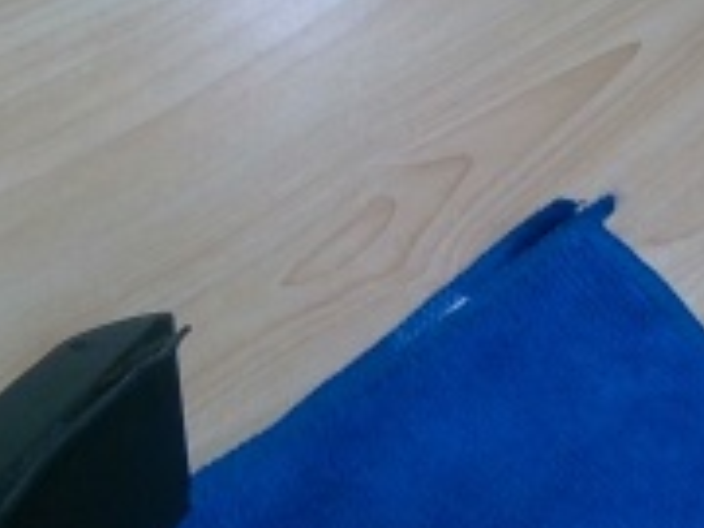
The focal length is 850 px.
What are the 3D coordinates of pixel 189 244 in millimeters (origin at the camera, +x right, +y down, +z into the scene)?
(-38, -4, 211)

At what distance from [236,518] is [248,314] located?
0.049m

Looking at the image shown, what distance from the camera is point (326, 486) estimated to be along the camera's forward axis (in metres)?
0.172

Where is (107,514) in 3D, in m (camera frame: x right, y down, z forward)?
(-0.023, 0.024, 0.082)

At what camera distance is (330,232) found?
0.212 m

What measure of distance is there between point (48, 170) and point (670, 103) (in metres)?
0.169

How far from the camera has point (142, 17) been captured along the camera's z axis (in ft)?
0.842

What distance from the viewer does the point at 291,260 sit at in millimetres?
208

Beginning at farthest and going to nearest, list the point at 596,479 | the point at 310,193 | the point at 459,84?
the point at 459,84, the point at 310,193, the point at 596,479

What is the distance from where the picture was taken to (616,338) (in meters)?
0.188

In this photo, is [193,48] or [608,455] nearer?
[608,455]

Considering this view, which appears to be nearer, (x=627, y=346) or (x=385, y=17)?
(x=627, y=346)

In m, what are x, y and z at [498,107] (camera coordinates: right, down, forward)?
(0.042, -0.044, 0.237)

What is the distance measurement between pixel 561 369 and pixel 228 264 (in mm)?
82

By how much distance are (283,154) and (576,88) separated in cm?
8.6

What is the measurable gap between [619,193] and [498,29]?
68mm

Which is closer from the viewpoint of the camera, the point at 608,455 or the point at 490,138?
the point at 608,455

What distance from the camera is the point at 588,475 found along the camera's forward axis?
0.171 metres

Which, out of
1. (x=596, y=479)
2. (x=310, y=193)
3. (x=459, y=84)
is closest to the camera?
(x=596, y=479)

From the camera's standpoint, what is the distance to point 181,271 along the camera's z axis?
0.206m

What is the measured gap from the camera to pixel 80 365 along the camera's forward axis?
0.088 meters

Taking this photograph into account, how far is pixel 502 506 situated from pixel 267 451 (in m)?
0.049

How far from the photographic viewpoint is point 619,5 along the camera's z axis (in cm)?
26.2
